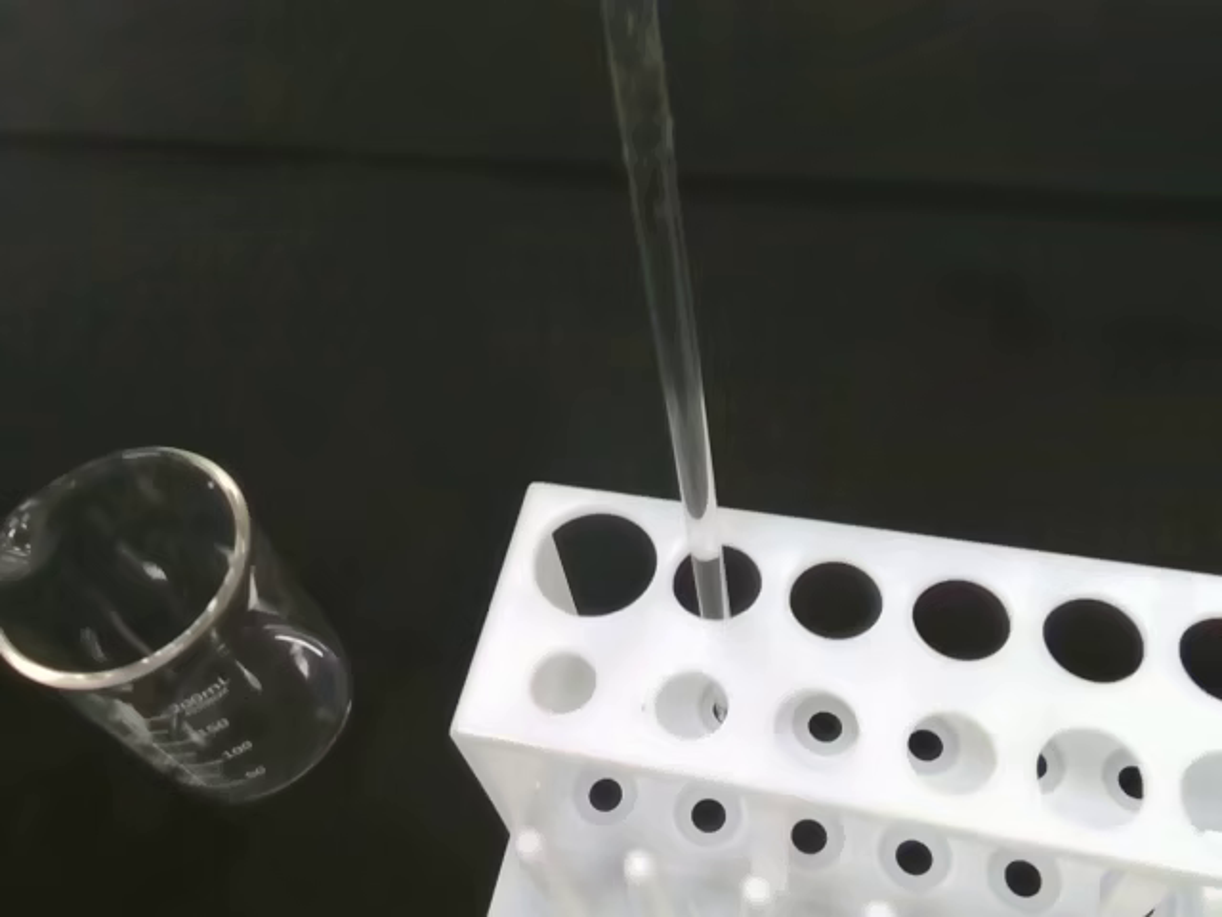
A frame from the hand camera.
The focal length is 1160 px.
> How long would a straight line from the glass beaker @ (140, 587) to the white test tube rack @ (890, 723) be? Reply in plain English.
A straight line from the glass beaker @ (140, 587) to the white test tube rack @ (890, 723) would be 20.9 centimetres long.
